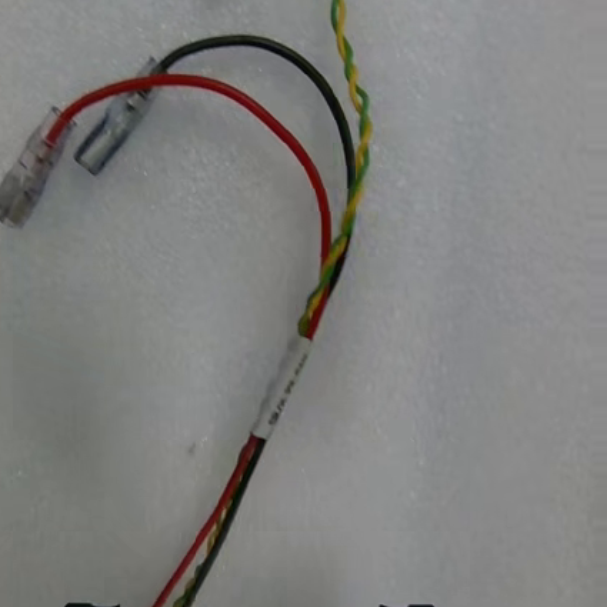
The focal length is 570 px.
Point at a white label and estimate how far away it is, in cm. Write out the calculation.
Position in the image: (277, 397)
Endpoints: (259, 436), (304, 338)
Apparent size = sqrt((304 - 259)^2 + (436 - 338)^2) = 108 px
Real size: about 2.3 cm
Distance from the camera = focal length * real size / apparent size = 570 * 2.3 / 108 = 12.1 cm
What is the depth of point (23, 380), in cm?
11.9
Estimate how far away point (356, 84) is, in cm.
10.7
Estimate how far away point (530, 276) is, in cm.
12.3
